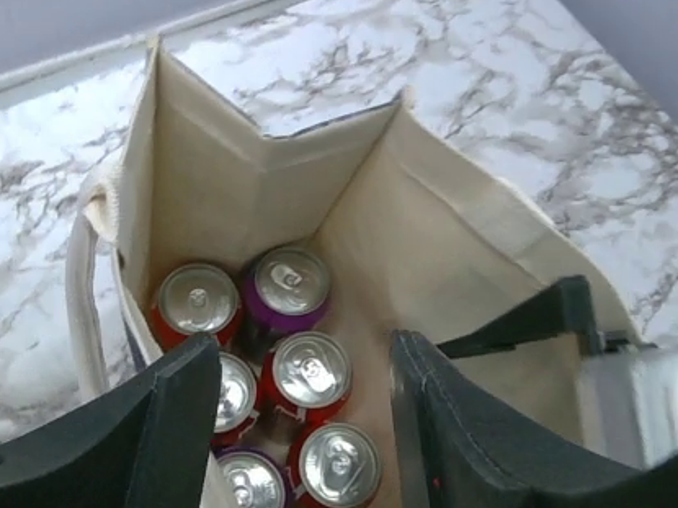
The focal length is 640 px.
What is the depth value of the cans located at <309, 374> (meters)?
0.436
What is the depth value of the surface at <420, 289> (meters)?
0.376
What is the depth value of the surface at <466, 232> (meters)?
0.316
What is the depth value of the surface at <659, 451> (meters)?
0.177
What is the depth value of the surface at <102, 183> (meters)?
0.256
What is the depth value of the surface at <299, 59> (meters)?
0.711
